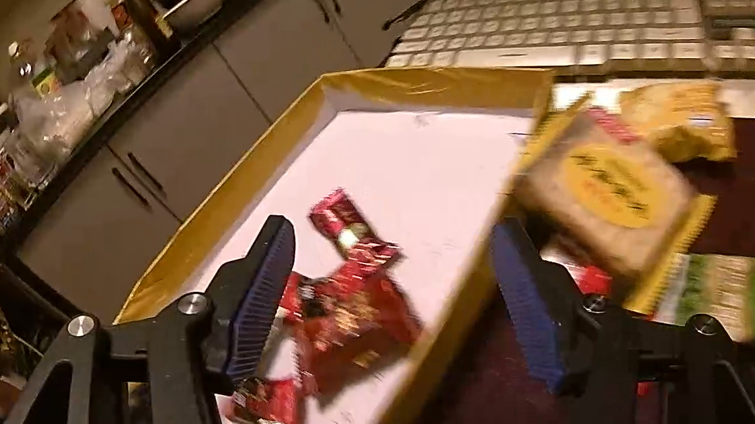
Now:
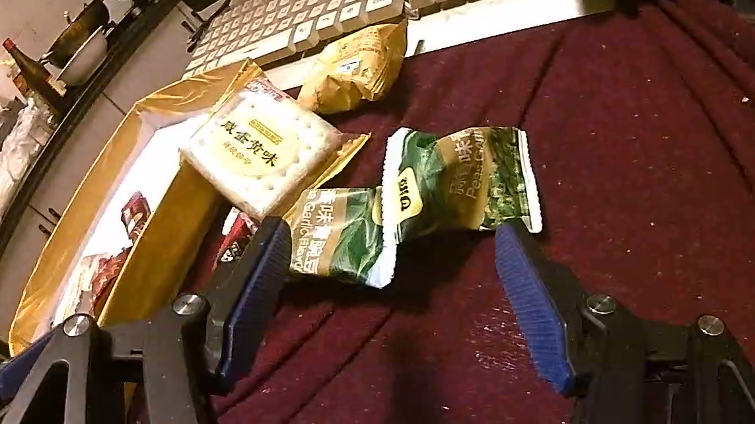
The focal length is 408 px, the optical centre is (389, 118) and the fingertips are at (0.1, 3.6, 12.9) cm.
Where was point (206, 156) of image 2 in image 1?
[561, 194]
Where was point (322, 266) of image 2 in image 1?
[745, 333]
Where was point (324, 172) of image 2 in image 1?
[686, 231]
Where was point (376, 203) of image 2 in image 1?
out of view
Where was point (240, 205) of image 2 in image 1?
[610, 257]
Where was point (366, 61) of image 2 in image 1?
[718, 122]
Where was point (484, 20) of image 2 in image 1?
out of view
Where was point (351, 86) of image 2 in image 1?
[697, 141]
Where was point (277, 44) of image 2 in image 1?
[557, 59]
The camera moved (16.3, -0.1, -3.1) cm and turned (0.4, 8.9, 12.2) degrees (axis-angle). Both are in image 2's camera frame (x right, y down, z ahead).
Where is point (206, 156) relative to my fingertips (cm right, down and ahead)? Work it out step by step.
In image 1: (561, 194)
Lens distortion: too large to triangulate
Estimated depth ≈ 21.8 cm
Right of the camera ≈ -10.5 cm
Down from the camera ≈ 2.2 cm
Offset = (right, down, depth) - fingertips = (-10.5, 2.2, 21.8) - (0.1, 3.6, 12.9) = (-10.6, -1.4, 8.9) cm
Between the fingers? no
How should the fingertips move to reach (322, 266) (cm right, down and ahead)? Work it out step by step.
In image 1: (745, 333)
Lens distortion: too large to triangulate
Estimated depth ≈ 14.8 cm
Right of the camera ≈ -2.6 cm
Down from the camera ≈ 5.7 cm
Offset = (right, down, depth) - fingertips = (-2.6, 5.7, 14.8) - (0.1, 3.6, 12.9) = (-2.7, 2.1, 1.9) cm
Between the fingers? no
